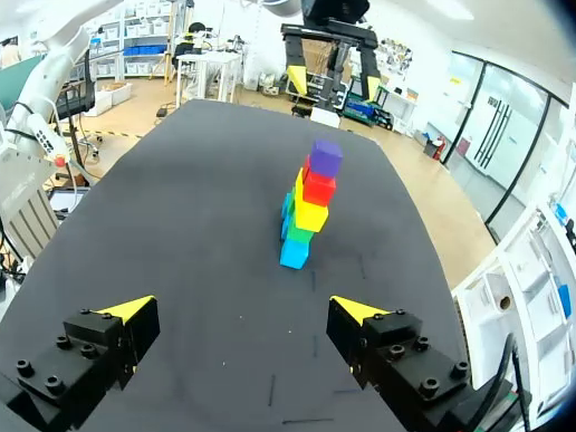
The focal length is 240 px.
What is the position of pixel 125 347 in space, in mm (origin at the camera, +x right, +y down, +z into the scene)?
(-57, 49, 61)

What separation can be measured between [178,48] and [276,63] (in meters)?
2.165

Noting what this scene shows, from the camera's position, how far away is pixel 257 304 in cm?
25.8

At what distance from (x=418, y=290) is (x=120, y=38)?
5.466 metres

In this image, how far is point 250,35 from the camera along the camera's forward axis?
3.173 metres

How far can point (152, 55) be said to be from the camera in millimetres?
3030

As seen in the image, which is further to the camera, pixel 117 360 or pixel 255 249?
pixel 255 249

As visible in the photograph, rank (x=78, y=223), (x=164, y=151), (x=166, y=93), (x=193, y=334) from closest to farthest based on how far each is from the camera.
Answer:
(x=193, y=334) < (x=78, y=223) < (x=164, y=151) < (x=166, y=93)

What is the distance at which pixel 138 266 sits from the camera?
0.242 meters

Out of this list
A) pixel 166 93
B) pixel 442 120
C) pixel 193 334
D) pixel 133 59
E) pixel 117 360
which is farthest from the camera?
pixel 442 120

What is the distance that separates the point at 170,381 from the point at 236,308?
0.111 m

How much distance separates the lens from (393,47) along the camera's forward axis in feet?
11.051

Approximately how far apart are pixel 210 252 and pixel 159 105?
3020 mm

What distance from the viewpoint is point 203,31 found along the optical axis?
1.757m

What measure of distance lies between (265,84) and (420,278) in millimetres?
3981

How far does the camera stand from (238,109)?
2.244 feet

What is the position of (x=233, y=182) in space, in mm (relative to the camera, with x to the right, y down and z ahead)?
(-96, -60, 410)

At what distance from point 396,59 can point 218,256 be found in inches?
198.32

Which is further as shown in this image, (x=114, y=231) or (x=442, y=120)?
(x=442, y=120)

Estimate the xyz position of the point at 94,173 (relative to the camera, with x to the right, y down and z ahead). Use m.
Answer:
(-1.464, -0.338, 1.340)

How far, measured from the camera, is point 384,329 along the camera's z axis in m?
0.068

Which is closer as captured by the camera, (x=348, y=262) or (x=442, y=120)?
(x=348, y=262)

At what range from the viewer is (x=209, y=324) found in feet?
0.733
